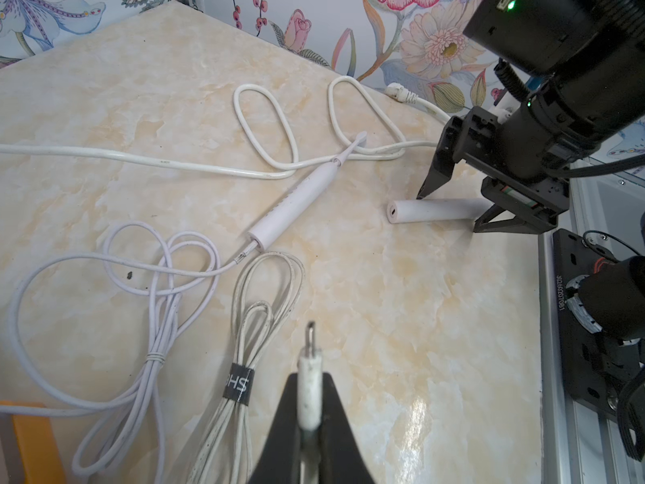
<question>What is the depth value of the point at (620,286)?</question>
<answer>The camera is 264 mm from the point at (620,286).</answer>
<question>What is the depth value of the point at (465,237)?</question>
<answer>The camera is 333 mm from the point at (465,237).</answer>
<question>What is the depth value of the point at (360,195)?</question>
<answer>The camera is 336 mm from the point at (360,195).</answer>
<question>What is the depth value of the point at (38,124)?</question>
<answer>The camera is 294 mm from the point at (38,124).</answer>
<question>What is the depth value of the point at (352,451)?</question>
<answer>The camera is 64 mm from the point at (352,451).</answer>
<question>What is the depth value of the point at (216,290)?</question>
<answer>The camera is 243 mm from the point at (216,290).</answer>
